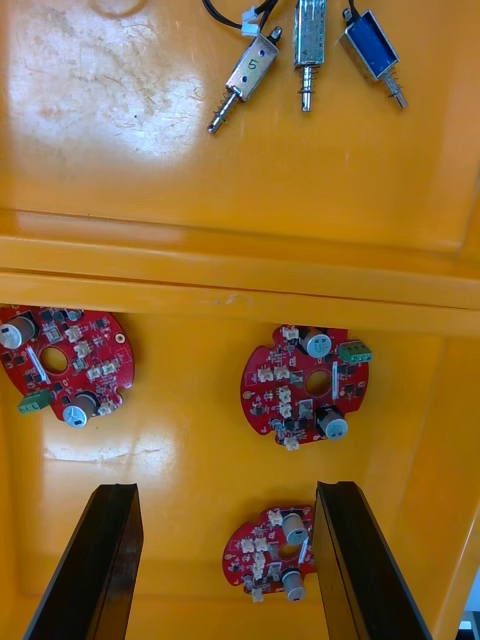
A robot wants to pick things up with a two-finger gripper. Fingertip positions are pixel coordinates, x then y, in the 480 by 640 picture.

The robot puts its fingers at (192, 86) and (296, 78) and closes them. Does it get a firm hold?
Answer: No

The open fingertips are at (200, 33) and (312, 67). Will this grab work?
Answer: No

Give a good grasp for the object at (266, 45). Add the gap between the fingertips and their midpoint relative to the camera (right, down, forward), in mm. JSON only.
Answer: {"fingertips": [[209, 69], [279, 99]], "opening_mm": 41, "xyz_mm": [8, -123, 214]}

